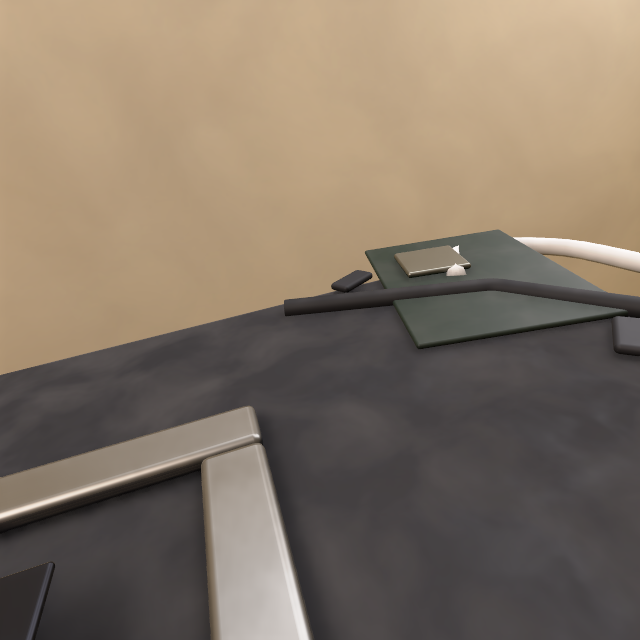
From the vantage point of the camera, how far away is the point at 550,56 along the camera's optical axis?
0.899 m

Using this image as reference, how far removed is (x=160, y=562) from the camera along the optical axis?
0.502 feet

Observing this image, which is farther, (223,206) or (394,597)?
(223,206)

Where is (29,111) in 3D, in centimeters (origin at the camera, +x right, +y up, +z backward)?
(-46.6, 33.5, -69.2)

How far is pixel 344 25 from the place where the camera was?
768mm

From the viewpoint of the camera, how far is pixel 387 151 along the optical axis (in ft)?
2.897

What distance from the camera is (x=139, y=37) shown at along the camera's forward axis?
693 mm

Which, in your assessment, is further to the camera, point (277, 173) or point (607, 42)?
point (607, 42)

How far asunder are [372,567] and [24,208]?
847 millimetres

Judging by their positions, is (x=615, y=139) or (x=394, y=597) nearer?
(x=394, y=597)

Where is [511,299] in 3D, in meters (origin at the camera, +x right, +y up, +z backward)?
(0.125, 0.013, -0.281)

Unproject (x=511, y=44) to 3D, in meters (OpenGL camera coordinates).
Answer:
(0.385, 0.553, -0.866)

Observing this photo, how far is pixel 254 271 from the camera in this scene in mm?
907

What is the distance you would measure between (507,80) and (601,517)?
0.982 metres

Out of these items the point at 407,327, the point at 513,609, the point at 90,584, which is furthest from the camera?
the point at 407,327

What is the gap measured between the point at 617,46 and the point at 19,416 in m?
1.246

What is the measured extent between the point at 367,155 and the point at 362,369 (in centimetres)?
73.3

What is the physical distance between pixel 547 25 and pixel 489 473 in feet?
3.407

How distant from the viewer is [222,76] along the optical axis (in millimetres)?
747

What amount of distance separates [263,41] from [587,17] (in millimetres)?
679

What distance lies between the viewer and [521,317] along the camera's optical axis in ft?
0.851

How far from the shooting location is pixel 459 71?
0.858 meters

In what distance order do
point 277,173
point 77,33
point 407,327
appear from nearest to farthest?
point 407,327 → point 77,33 → point 277,173
